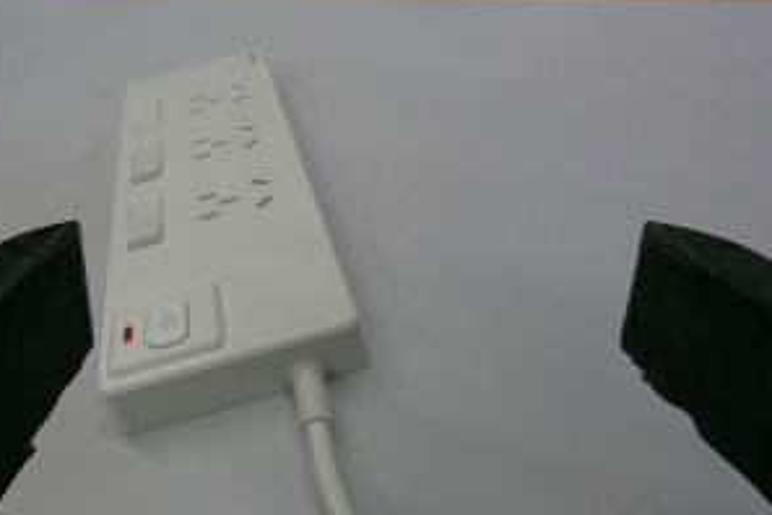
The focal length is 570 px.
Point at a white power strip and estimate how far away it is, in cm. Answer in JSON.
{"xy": [230, 305], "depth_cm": 19.0}
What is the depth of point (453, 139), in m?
0.278
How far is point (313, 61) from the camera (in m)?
0.368
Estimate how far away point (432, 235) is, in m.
0.232
